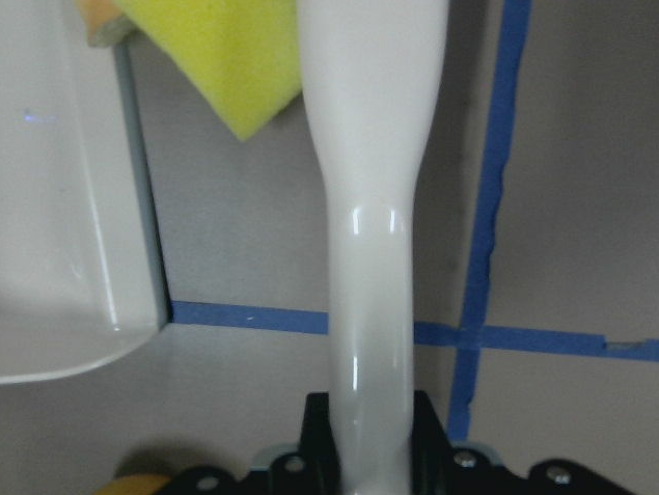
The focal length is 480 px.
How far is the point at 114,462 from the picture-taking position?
222 millimetres

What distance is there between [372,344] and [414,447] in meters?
0.03

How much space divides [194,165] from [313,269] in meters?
0.06

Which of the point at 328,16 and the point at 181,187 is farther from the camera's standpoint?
the point at 181,187

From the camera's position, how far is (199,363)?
20.9 cm

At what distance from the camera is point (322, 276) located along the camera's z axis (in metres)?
0.20

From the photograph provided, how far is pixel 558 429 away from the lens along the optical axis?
0.21m

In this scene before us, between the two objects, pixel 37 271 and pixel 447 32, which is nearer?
pixel 447 32

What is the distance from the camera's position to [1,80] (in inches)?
7.10

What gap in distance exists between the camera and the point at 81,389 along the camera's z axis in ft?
0.70

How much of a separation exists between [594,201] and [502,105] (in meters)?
0.05

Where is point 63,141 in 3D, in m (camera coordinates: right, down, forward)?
(-0.102, -0.041, 0.186)

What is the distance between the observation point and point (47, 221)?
19.2 centimetres

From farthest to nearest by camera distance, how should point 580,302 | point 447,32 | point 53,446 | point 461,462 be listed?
1. point 53,446
2. point 580,302
3. point 447,32
4. point 461,462

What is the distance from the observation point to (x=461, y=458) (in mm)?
113

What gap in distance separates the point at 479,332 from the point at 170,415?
0.459 feet

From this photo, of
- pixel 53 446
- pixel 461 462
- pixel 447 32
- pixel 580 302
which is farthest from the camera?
pixel 53 446

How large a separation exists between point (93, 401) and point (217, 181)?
0.12 metres

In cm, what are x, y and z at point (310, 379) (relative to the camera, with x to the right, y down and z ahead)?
(-0.8, 5.7, 20.8)

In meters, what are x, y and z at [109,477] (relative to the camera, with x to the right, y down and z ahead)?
(-0.103, 0.108, 0.225)

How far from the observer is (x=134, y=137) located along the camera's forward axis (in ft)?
0.61

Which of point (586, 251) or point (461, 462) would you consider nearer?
point (461, 462)

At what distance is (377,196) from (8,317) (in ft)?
0.56
